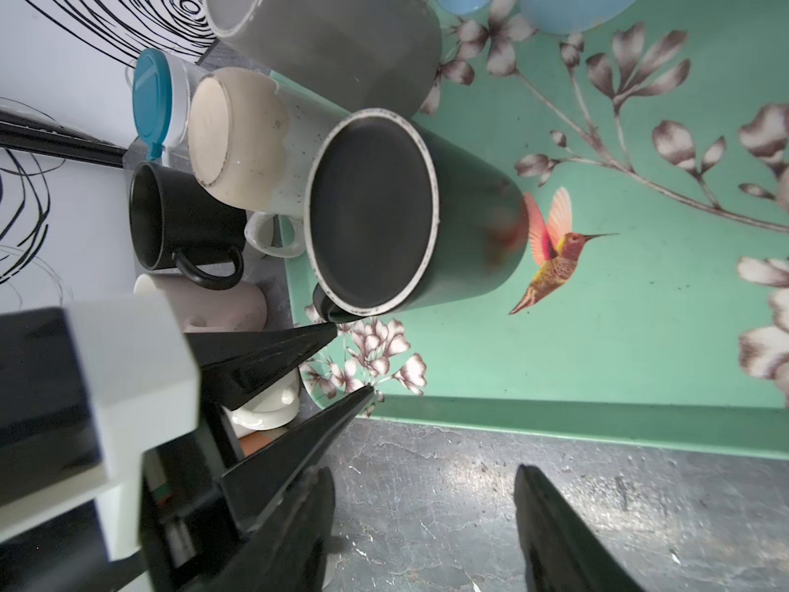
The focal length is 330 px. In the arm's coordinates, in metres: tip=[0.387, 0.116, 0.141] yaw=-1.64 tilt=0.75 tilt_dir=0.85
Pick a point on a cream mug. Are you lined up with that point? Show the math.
Cream mug: at (258, 130)
Where the gripper would land if it went straight down: (545, 377)
Offset right in the image ≈ -0.153 m
Offset up in the image ≈ 0.142 m
Image right, in the arm's axes = (cos(yaw), sin(yaw)) = (cos(-1.64), sin(-1.64)) = (-0.069, -0.998)
Image up, in the arm's axes = (-sin(yaw), cos(yaw)) = (0.998, -0.069)
Move = offset right * image right + offset up * image up = -0.153 * (-0.069, -0.998) + 0.142 * (0.998, -0.069) = (0.152, 0.143) m
Target = tip + move = (0.387, 0.116) + (0.152, 0.143) = (0.539, 0.259) m
Length of the move = sqrt(0.152^2 + 0.143^2) = 0.209 m
Lined up (within 0.02 m)? 0.209 >= 0.02, so no
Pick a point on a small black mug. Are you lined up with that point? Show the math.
Small black mug: at (185, 229)
Where the gripper would land if it went straight down: (545, 377)
Offset right in the image ≈ -0.275 m
Offset up in the image ≈ 0.094 m
Image right, in the arm's axes = (cos(yaw), sin(yaw)) = (cos(-1.64), sin(-1.64)) = (-0.069, -0.998)
Image up, in the arm's axes = (-sin(yaw), cos(yaw)) = (0.998, -0.069)
Move = offset right * image right + offset up * image up = -0.275 * (-0.069, -0.998) + 0.094 * (0.998, -0.069) = (0.113, 0.268) m
Target = tip + move = (0.387, 0.116) + (0.113, 0.268) = (0.500, 0.384) m
Length of the move = sqrt(0.113^2 + 0.268^2) = 0.291 m
Lined up (within 0.02 m)? 0.291 >= 0.02, so no
